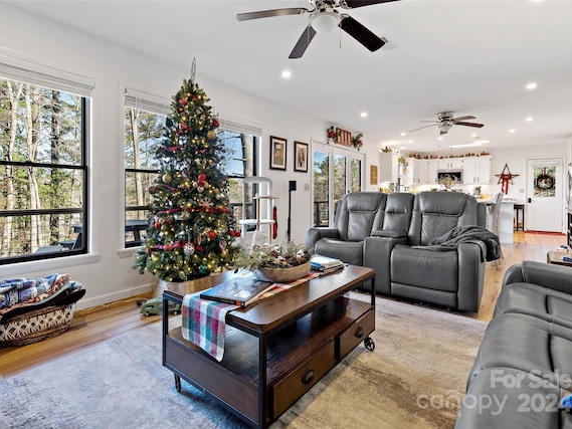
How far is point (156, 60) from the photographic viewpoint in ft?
11.3

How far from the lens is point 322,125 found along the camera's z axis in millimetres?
6359

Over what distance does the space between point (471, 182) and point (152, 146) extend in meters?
10.1

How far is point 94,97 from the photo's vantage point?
2.94m

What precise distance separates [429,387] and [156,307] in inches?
88.5

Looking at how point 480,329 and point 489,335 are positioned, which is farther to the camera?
point 480,329

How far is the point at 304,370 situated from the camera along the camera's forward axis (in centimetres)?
150

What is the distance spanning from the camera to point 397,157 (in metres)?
9.58

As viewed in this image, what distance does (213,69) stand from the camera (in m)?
3.77

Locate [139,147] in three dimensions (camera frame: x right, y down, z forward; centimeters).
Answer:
(-164, -75, 340)

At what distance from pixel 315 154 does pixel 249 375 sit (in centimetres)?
536

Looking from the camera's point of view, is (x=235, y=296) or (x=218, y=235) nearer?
(x=235, y=296)

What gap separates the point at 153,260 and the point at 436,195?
3.22 m

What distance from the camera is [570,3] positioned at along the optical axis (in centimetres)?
256

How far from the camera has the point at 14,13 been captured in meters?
2.45

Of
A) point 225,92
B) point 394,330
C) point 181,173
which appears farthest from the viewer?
point 225,92

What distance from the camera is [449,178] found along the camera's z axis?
33.7 feet

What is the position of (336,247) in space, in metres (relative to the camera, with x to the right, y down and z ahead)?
(0.57, 0.38, 3.61)

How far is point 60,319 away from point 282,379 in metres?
2.01

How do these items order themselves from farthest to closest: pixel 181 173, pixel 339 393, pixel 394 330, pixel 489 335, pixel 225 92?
pixel 225 92 > pixel 181 173 > pixel 394 330 > pixel 339 393 > pixel 489 335

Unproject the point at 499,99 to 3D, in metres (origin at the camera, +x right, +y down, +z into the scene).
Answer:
(3.33, -1.80, 5.03)

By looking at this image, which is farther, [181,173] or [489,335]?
[181,173]

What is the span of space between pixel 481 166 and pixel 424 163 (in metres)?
1.66
